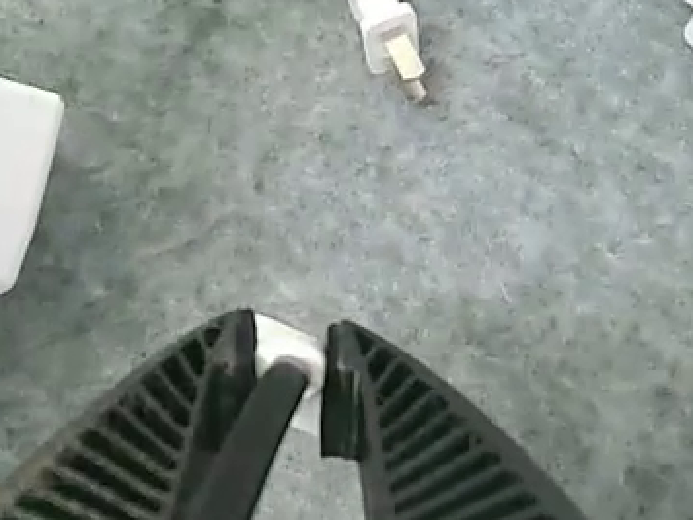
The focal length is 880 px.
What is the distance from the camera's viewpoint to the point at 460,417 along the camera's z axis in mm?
107

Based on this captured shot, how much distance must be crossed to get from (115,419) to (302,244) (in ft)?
0.41

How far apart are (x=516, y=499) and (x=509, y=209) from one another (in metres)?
0.15

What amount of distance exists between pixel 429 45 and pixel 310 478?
119 mm

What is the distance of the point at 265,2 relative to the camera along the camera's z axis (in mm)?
241

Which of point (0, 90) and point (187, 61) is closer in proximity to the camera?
point (0, 90)

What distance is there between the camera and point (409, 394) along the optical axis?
0.372 ft

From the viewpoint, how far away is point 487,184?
0.766 ft

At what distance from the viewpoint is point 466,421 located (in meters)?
0.11

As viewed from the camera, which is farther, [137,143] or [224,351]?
[137,143]

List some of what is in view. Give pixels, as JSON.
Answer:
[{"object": "plug", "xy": [291, 351]}]

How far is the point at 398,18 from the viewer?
219 millimetres

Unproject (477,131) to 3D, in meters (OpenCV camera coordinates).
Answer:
(0.036, -0.035, 0.237)

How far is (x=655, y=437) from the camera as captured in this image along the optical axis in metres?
0.22

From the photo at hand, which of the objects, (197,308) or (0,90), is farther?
(197,308)

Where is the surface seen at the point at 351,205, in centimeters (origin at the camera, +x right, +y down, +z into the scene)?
(0.1, -1.4, 23.0)

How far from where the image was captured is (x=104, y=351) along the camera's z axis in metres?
0.22

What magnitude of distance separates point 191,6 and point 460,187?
3.51 inches
